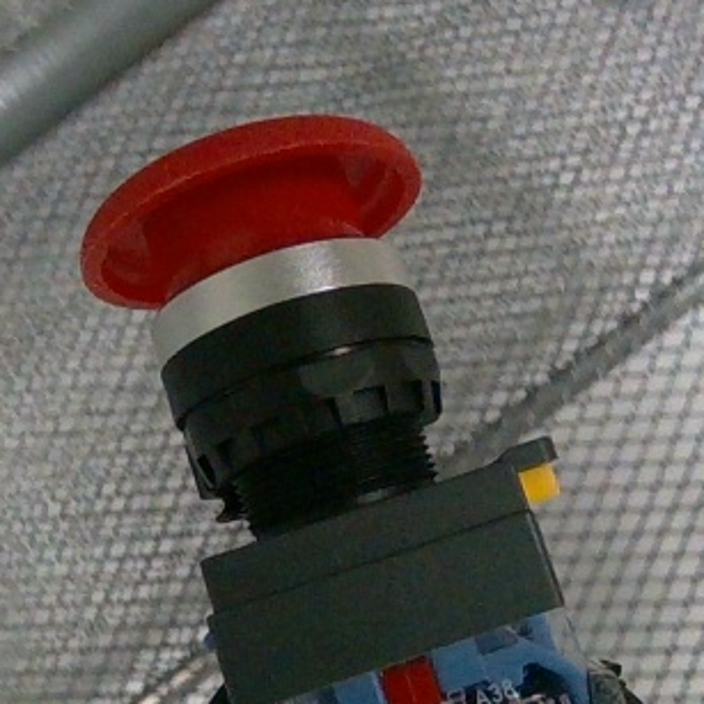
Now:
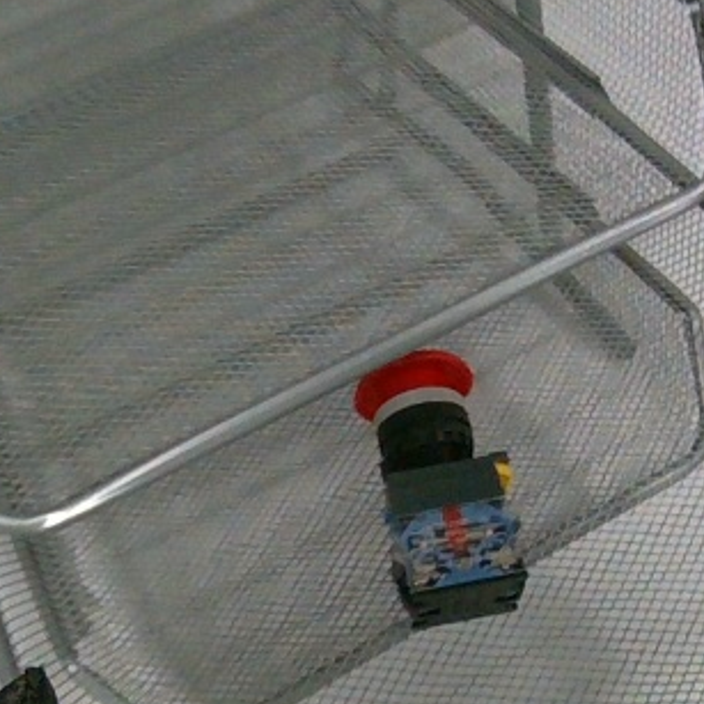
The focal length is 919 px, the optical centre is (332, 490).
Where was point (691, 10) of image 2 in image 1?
out of view
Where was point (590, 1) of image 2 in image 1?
out of view
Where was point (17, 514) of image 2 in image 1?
out of view
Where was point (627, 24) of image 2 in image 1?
out of view
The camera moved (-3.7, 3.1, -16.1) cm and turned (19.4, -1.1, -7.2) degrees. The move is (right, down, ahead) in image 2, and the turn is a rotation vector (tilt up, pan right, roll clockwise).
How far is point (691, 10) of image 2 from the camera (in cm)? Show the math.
Same point in image 1: out of view, so can't triangulate
Depth by eye ~ 27.2 cm
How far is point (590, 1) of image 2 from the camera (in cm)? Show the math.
Same point in image 1: out of view, so can't triangulate
Depth by eye ~ 31.5 cm
